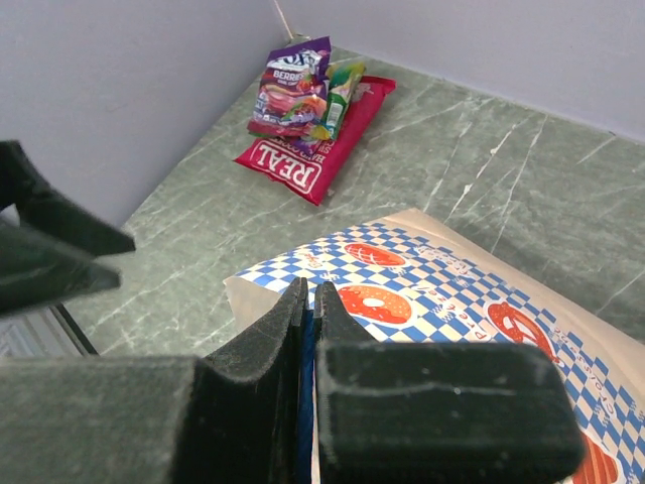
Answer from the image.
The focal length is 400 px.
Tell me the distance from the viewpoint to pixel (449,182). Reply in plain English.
In camera coordinates, pixel (449,182) has a depth of 58.0 cm.
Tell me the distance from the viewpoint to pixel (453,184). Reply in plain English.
In camera coordinates, pixel (453,184) has a depth of 57.6 cm.
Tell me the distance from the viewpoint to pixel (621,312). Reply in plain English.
In camera coordinates, pixel (621,312) has a depth of 44.3 cm.
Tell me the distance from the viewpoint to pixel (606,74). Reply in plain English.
In camera coordinates, pixel (606,74) has a depth of 48.6 cm.
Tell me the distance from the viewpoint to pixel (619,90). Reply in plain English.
In camera coordinates, pixel (619,90) has a depth of 49.2 cm.
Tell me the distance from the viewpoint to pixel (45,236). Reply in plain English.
In camera coordinates, pixel (45,236) has a depth of 25.6 cm.
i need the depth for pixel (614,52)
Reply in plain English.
Pixel (614,52) sits 45.8 cm from the camera.
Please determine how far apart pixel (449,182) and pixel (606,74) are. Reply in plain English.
A string stretched from pixel (449,182) to pixel (606,74) would measure 22.7 cm.
